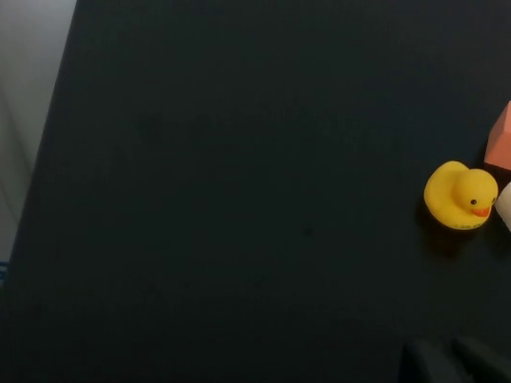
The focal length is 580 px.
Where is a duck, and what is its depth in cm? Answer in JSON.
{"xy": [461, 194], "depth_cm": 45.2}
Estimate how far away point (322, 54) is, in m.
0.582
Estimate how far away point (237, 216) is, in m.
0.457
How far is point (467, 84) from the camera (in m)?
0.567
